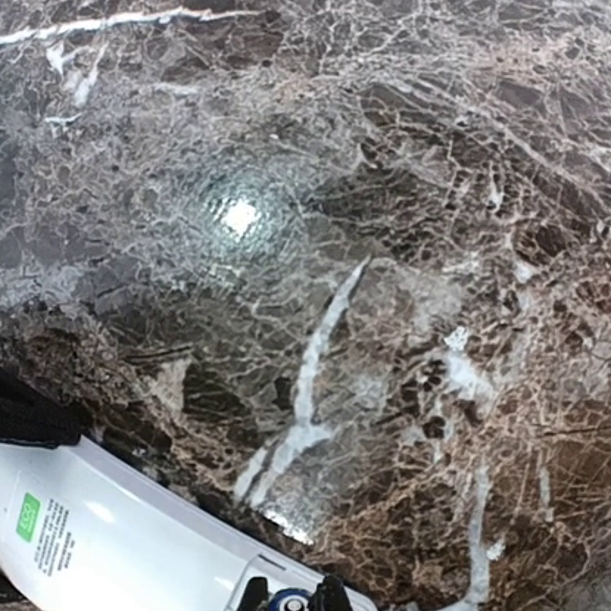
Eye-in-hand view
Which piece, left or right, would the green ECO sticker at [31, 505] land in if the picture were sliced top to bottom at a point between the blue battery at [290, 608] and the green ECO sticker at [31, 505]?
left
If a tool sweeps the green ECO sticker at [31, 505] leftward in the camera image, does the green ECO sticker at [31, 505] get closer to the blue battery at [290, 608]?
no
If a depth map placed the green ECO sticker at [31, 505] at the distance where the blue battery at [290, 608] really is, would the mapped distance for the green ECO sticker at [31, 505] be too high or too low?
too low
